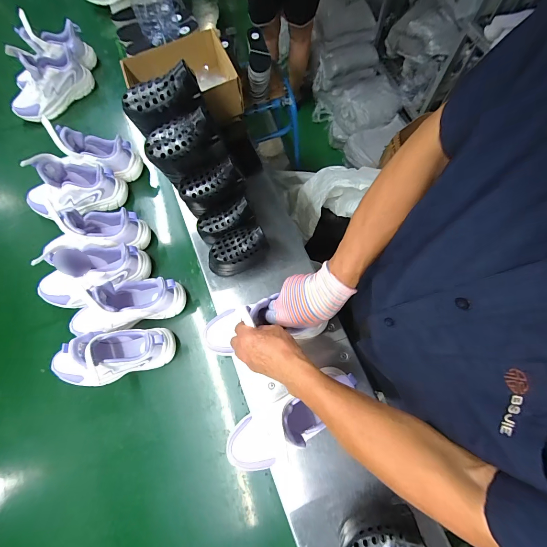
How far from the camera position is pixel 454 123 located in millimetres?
295

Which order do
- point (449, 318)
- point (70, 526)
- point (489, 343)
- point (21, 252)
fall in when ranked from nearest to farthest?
point (489, 343), point (449, 318), point (70, 526), point (21, 252)

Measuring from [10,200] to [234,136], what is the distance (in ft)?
2.070

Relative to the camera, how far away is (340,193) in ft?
3.643

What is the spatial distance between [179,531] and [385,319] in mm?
541

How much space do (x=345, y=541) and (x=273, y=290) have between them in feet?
1.443

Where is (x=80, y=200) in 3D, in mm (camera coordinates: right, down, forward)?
(-482, -178, 692)

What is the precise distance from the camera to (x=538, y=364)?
20.2cm

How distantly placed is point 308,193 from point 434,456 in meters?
0.947

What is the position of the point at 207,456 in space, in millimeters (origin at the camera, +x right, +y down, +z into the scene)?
(-132, 362, 541)

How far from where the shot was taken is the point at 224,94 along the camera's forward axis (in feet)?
2.416

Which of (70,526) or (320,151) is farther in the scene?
(320,151)

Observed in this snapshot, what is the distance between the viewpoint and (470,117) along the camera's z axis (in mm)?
273

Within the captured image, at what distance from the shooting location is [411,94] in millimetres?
1483

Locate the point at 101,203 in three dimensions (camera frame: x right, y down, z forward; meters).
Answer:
(-0.440, -0.176, 0.709)

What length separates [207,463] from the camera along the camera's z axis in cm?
53.6

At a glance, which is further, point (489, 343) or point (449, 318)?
point (449, 318)

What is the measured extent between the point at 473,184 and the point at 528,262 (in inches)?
3.42

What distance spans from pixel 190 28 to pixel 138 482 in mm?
1118

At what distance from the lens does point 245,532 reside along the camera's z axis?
0.493 metres

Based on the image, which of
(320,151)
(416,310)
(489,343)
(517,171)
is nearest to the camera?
(517,171)

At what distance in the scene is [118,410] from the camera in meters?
0.571

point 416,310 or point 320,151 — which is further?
point 320,151
